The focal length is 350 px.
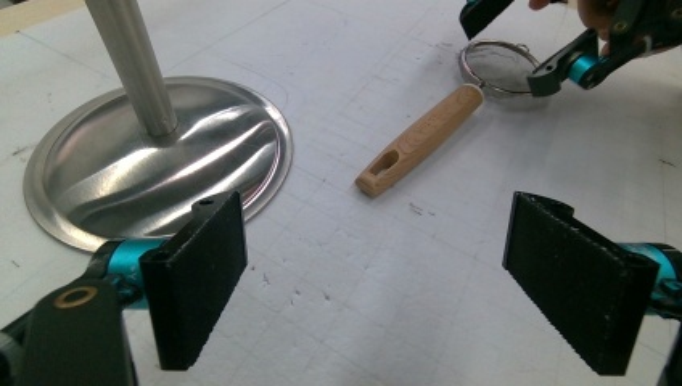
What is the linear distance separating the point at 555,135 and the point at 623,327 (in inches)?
9.27

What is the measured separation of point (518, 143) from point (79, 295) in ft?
0.855

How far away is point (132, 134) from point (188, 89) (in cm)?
5.9

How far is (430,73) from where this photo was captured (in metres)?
0.295

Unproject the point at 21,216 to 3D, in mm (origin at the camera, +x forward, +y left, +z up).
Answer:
(177, 163, -12)

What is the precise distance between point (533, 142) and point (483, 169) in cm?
5.4

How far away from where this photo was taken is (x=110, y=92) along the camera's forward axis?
236 mm

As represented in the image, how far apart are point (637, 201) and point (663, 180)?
0.120 ft

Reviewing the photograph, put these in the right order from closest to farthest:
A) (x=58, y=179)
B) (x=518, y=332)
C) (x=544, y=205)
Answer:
1. (x=544, y=205)
2. (x=518, y=332)
3. (x=58, y=179)

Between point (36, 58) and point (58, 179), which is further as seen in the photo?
point (36, 58)

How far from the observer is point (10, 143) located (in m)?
0.207

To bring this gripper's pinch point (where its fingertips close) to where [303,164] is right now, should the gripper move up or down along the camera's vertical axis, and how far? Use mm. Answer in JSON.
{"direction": "up", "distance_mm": 25}

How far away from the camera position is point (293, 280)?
0.170 meters

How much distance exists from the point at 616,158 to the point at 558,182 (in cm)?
6.1

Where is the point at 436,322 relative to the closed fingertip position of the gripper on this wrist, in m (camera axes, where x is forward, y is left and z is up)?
(0.050, -0.035, -0.053)

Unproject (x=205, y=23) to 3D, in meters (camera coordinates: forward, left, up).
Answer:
(0.312, 0.122, 0.153)

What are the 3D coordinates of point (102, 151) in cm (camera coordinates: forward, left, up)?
(19.6, 13.5, 2.3)

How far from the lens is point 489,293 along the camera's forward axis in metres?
0.175

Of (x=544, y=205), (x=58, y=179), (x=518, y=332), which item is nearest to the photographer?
(x=544, y=205)

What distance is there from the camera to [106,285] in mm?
65

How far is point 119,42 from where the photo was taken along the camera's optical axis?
15.3cm

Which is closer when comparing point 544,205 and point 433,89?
point 544,205

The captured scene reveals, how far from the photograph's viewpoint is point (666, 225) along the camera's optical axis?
0.700ft

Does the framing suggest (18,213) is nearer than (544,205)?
No

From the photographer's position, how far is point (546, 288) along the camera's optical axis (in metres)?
0.080

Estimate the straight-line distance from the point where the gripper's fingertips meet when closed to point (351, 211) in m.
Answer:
0.086

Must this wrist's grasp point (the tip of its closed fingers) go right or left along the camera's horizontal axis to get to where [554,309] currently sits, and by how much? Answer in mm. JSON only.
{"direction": "right", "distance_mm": 38}
